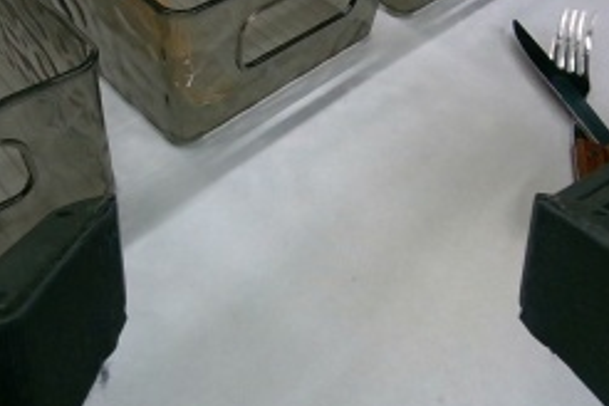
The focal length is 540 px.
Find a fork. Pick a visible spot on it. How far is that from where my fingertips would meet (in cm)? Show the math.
Where the fingertips would meet: pixel (327, 222), depth ≈ 11.4 cm
Fork: pixel (573, 43), depth ≈ 34.6 cm
Ahead = object depth − fingertip depth = 34.6 − 11.4 = 23.2 cm
Right of the fingertips ≈ 17.9 cm
Down from the fingertips ≈ -10.0 cm
Distance = √(ahead² + right² + down²) = √(23.2² + 17.9² + (-10.0)²) = 31.0 cm
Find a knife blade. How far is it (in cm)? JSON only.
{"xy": [560, 85], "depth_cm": 30.7}
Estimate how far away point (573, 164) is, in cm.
27.6
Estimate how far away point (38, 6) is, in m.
0.196
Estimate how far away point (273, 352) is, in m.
0.203
